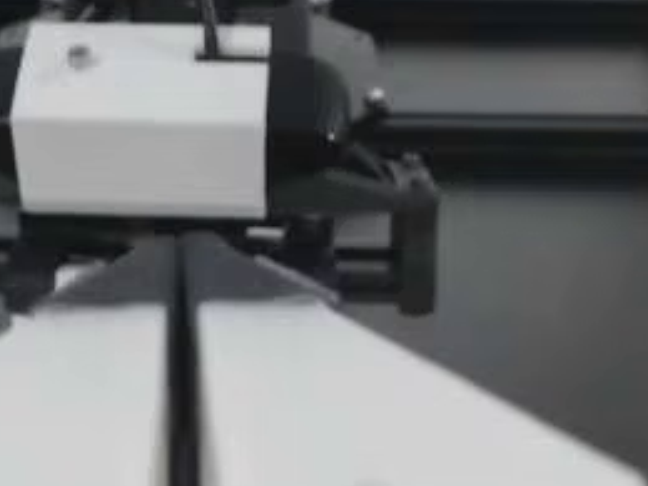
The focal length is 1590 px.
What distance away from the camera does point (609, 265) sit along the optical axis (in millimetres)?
692

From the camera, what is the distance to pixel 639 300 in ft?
2.200

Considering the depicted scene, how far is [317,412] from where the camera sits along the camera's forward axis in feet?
0.263

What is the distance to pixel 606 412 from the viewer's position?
0.605 metres

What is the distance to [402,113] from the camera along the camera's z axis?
792 millimetres

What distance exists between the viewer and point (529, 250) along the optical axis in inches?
27.52

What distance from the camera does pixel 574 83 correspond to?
2.767ft
